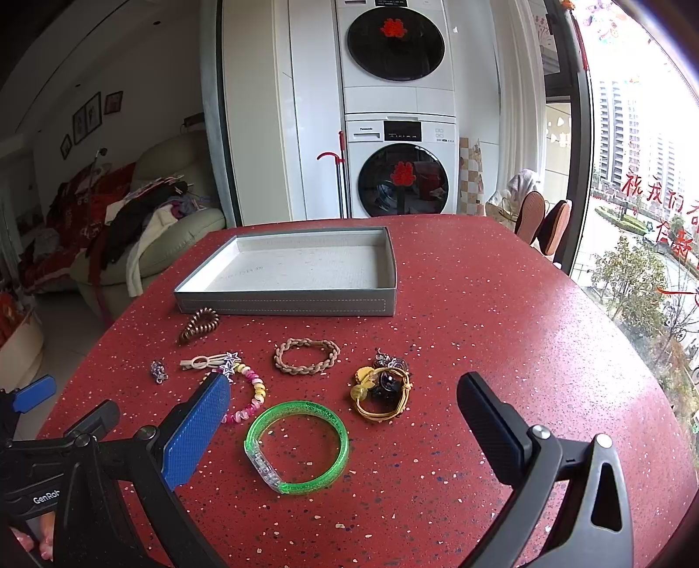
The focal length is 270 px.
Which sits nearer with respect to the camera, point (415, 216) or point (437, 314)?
point (437, 314)

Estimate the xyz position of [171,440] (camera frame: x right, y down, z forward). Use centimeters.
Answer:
(-5.1, 4.3, 6.0)

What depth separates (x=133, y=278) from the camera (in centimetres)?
93.7

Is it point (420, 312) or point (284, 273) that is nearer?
point (420, 312)

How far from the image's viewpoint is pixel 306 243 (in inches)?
18.77

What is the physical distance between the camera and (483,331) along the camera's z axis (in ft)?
0.867

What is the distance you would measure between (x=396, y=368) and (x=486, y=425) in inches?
5.38

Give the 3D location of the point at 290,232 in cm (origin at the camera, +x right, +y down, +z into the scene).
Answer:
(-9.4, -12.0, 47.4)

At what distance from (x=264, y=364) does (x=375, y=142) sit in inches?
51.87

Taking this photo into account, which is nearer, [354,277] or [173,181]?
[354,277]

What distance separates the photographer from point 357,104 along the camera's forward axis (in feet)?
3.630

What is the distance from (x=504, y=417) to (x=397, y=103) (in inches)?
57.40

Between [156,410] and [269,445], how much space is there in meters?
0.126

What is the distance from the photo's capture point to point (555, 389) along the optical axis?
18.2 centimetres

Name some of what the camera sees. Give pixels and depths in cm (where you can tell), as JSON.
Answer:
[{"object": "red speckled table", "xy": [503, 315], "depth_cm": 28.3}, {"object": "green bangle", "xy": [297, 446]}]

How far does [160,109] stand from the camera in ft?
4.907

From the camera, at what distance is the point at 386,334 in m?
0.275

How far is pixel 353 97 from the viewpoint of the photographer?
108.5 cm
